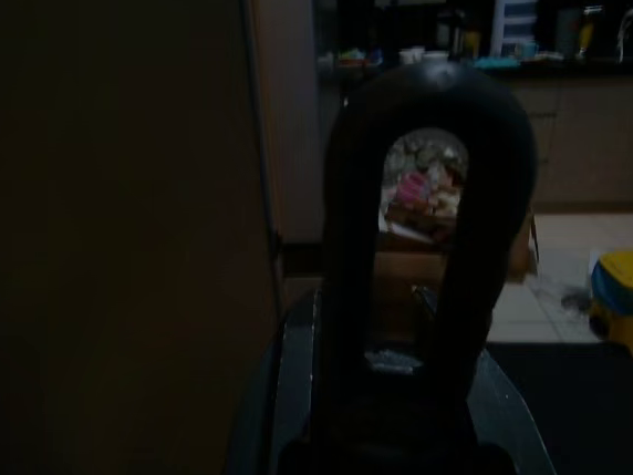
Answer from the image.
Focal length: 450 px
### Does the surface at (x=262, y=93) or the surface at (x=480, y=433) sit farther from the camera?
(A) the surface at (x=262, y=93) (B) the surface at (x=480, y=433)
(A)

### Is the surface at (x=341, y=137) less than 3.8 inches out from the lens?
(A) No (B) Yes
(B)

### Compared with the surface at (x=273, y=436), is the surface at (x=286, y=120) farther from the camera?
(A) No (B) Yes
(B)

